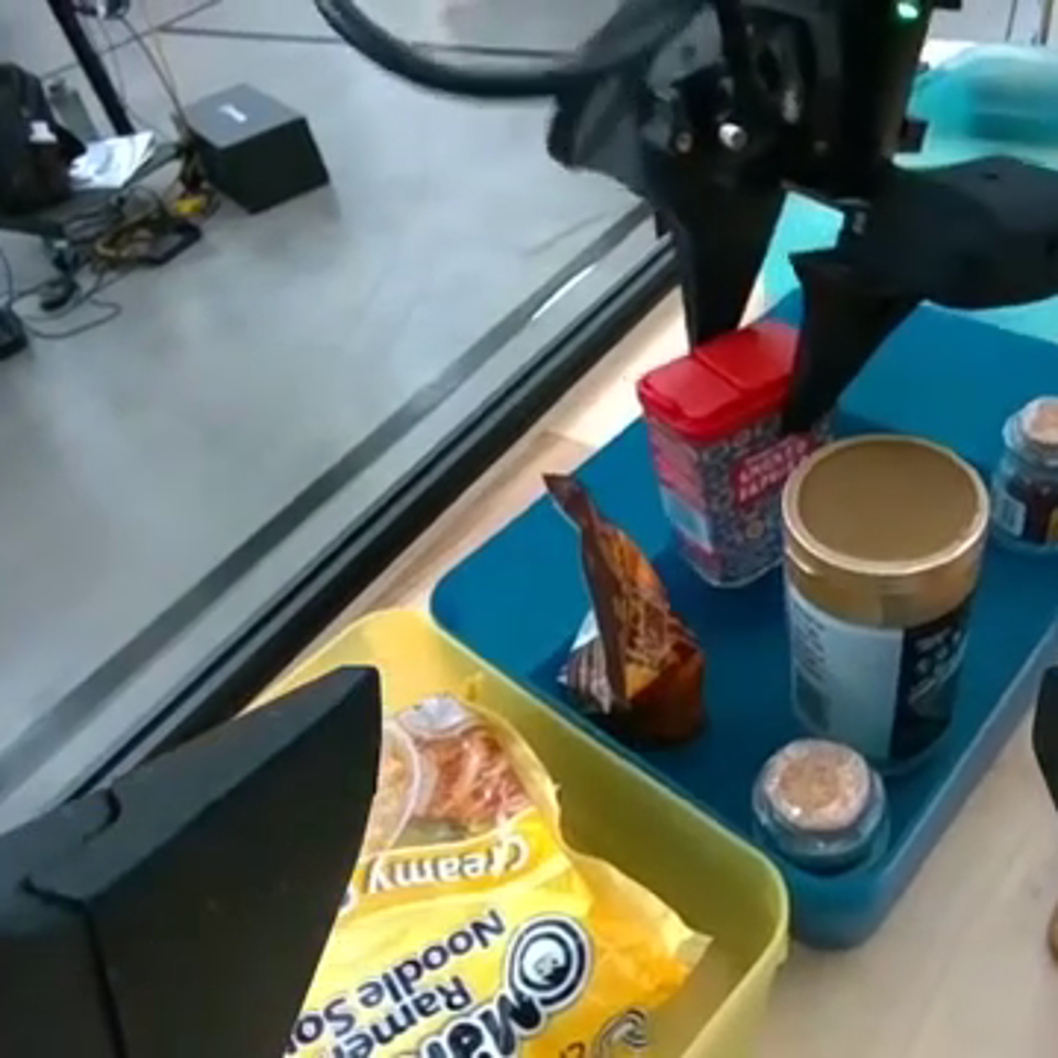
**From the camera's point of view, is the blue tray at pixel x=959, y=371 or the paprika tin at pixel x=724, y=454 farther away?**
The blue tray

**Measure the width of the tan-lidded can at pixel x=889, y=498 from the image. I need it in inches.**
2.0 inches

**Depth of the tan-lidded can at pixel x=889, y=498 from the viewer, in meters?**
0.280 meters

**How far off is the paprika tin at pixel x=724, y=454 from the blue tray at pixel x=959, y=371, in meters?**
0.158 meters

